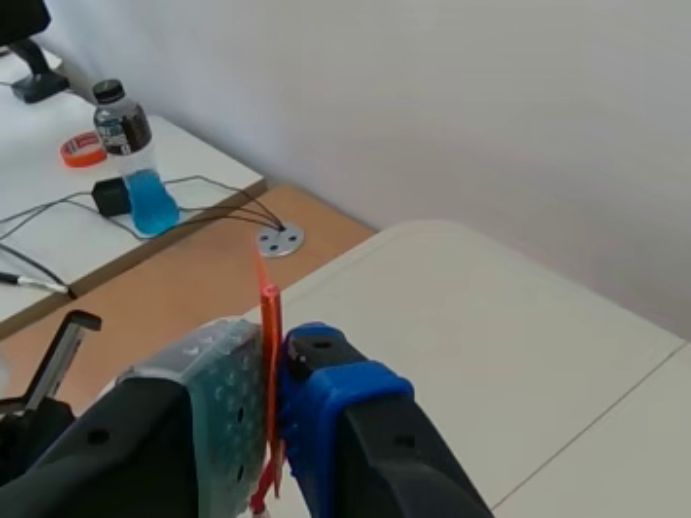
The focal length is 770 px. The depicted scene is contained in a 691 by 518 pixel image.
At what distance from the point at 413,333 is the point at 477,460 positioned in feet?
0.421

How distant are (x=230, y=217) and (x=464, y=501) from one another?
3.608ft

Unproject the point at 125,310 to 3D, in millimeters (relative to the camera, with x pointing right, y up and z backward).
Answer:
(-294, -70, -1017)

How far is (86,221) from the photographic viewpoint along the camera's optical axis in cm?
118.8

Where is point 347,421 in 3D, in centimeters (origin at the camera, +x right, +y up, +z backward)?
(0.0, -2.1, -9.7)

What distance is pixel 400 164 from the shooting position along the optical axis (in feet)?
3.143

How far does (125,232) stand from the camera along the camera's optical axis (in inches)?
45.11

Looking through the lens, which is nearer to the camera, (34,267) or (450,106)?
(450,106)

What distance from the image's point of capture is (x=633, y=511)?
437mm

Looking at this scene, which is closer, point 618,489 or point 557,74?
point 618,489

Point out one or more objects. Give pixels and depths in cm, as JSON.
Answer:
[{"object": "bottle", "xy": [127, 164], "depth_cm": 108.2}]

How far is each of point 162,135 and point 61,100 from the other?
0.334 meters

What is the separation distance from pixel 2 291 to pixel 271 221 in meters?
0.394

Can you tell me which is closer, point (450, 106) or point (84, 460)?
point (84, 460)

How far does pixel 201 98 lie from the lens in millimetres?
1313

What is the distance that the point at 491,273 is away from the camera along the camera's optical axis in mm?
623

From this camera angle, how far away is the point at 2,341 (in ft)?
3.285

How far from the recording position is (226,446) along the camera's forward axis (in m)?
0.113
